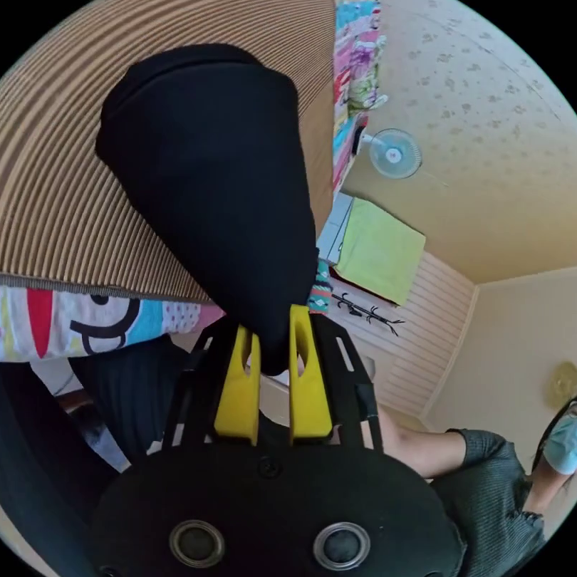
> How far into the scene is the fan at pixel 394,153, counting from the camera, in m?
1.046
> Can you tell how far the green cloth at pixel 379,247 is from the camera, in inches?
84.2
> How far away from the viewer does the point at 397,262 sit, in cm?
214.3
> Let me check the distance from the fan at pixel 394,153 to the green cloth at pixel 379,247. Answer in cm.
121.2
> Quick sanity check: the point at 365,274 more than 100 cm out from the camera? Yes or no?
yes
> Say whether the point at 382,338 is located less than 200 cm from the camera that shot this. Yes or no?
no
